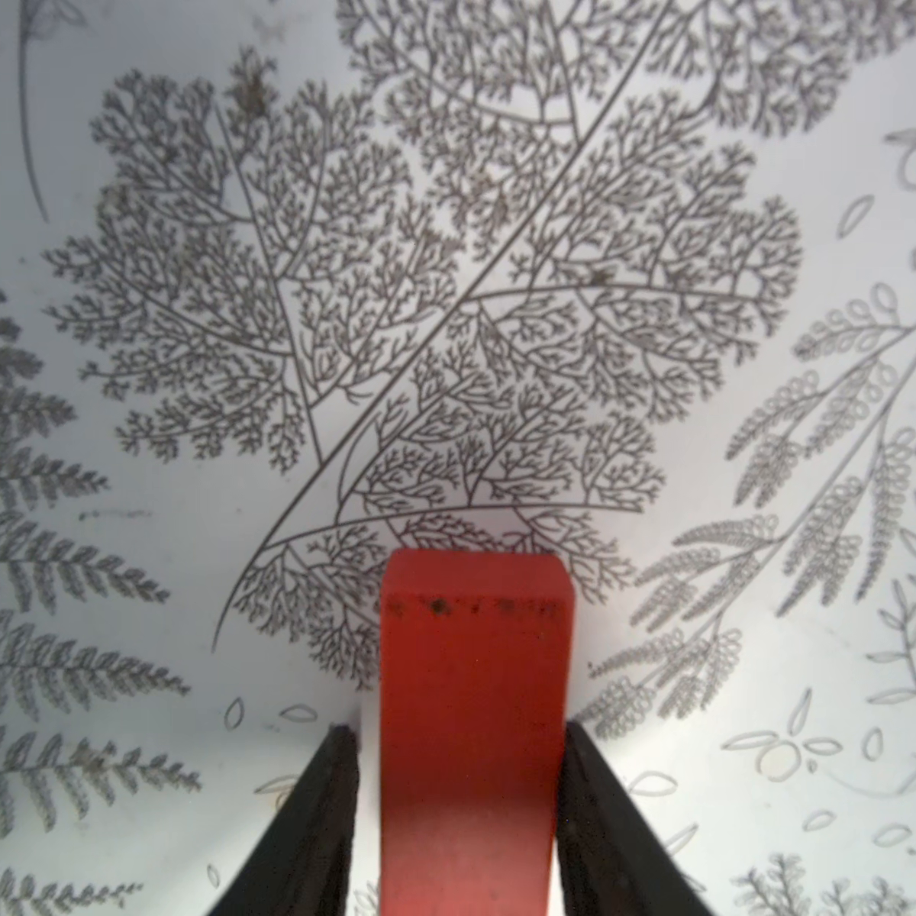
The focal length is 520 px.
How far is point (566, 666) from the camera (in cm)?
8.0
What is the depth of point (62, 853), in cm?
10.5
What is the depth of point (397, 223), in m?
0.079
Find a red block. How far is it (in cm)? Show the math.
Position in the image: (473, 612)
Edges: (381, 732), (564, 734)
Size in the image = √((564 − 381)² + (734 − 732)²) = 183 px
True size ≈ 2.9 cm
Depth = focal length × true size ÷ size in the image = 520 × 2.9 ÷ 183 = 8.2 cm
